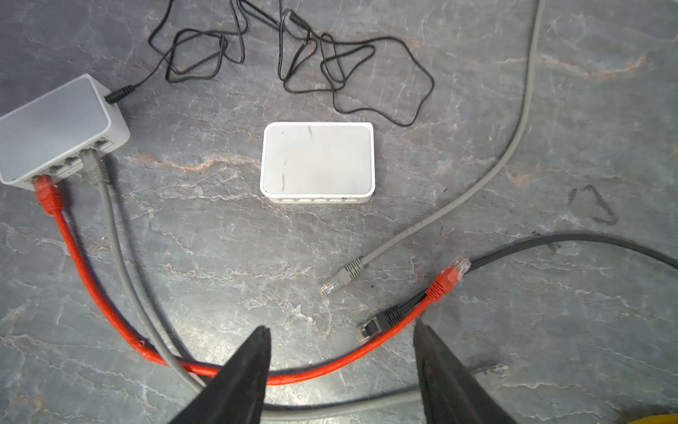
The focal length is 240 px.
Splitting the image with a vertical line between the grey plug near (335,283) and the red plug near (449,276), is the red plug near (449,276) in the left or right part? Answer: Right
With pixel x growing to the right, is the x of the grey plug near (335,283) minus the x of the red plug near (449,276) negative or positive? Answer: Negative
